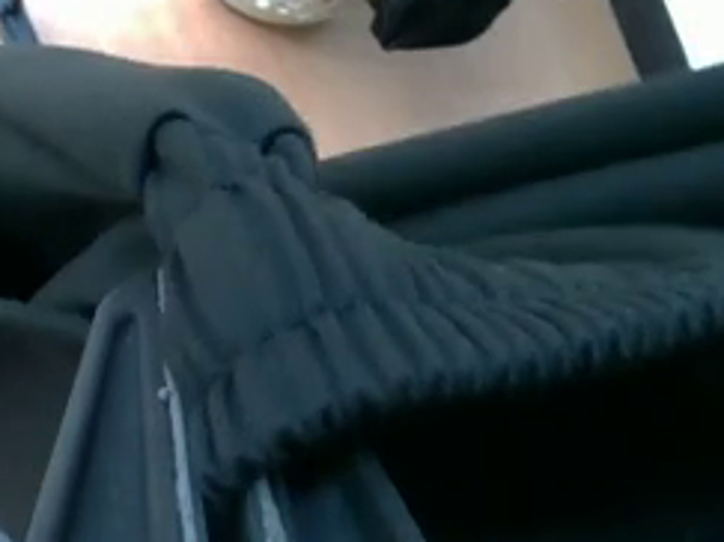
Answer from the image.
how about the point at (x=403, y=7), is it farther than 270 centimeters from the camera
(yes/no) no
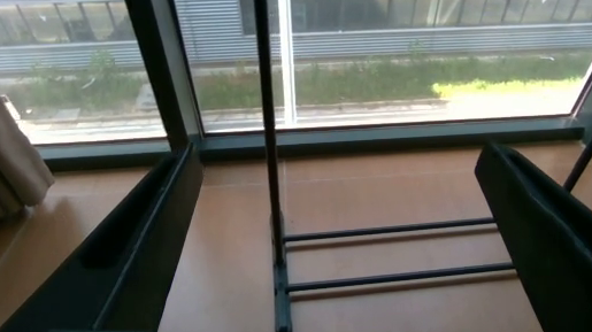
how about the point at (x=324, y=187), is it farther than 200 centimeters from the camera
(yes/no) no
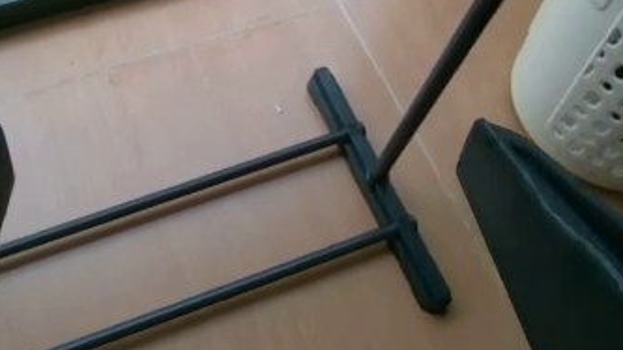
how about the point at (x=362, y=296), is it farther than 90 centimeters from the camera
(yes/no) no
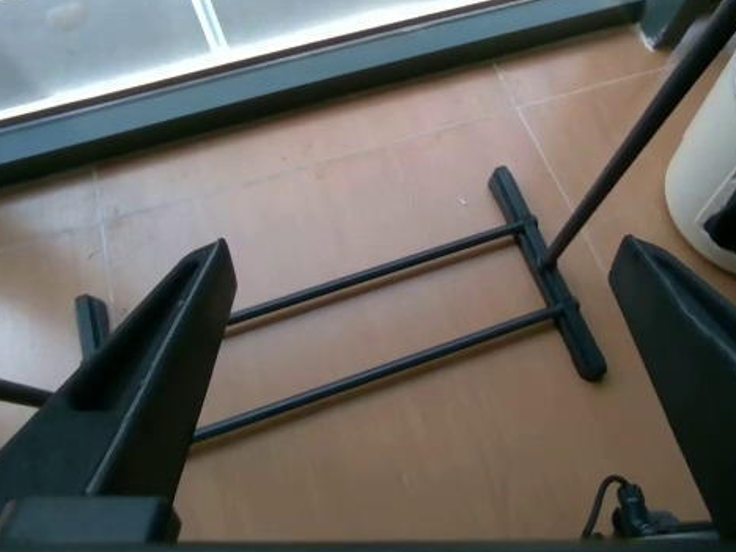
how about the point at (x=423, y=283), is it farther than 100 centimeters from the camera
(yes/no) no
